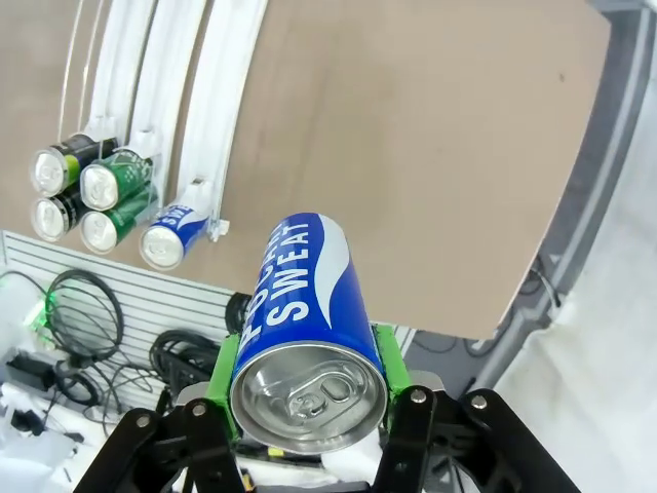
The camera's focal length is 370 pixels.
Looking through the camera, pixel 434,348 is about 1.842 metres away.
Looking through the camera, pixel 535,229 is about 0.533 metres away.
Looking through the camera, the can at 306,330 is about 0.113 metres away.
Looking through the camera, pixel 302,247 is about 0.169 metres away.
